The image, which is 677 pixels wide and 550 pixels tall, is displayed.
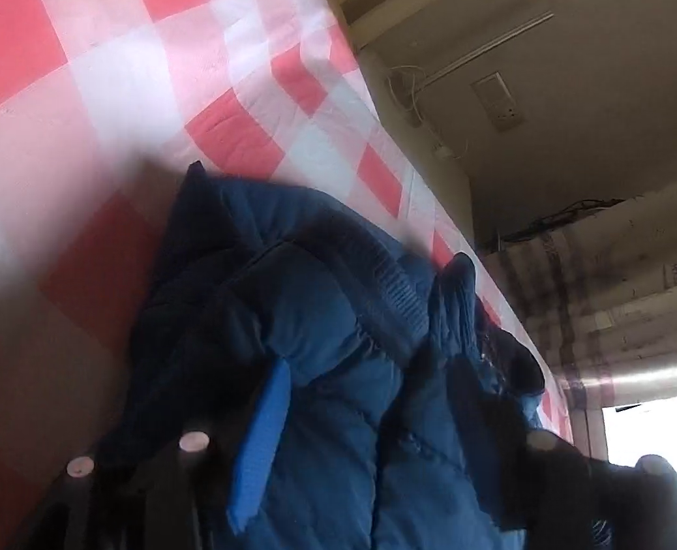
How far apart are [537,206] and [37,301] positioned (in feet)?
4.380

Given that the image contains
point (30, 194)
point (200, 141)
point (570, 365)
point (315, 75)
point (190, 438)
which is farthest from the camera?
point (570, 365)

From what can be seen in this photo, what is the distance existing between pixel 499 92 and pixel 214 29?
1000mm

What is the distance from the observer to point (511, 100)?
38.54 inches

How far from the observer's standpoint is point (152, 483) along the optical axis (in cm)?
6.8

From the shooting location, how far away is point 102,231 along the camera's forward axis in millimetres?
139

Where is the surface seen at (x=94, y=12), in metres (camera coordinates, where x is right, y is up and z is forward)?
(-0.102, 0.105, 0.116)

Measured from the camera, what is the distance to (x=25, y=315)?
104mm

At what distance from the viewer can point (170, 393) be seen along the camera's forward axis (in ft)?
0.359

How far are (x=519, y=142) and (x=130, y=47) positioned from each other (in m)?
1.151

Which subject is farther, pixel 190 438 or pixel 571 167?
pixel 571 167

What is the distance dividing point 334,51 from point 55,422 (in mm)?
380

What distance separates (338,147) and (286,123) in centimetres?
5.9

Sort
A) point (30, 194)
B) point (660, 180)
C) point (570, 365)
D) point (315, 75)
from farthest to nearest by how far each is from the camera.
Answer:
1. point (660, 180)
2. point (570, 365)
3. point (315, 75)
4. point (30, 194)

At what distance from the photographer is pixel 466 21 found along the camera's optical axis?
2.805 ft

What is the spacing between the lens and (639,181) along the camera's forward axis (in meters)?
1.006

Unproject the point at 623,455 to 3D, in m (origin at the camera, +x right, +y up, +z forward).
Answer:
(0.821, -0.542, 0.878)

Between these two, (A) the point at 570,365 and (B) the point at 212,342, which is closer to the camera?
(B) the point at 212,342

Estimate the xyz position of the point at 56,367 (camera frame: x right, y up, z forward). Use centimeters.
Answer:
(-9.7, -3.2, 11.1)

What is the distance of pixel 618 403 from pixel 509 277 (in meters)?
0.439

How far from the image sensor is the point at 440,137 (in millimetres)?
1097

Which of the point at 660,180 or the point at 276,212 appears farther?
the point at 660,180

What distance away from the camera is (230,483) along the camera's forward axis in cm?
7.2
